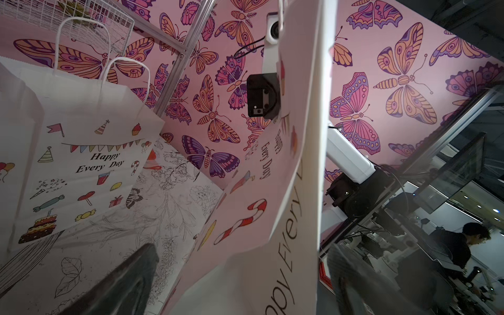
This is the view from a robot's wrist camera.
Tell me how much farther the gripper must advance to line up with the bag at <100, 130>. roughly 225 millimetres
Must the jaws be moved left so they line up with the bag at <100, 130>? yep
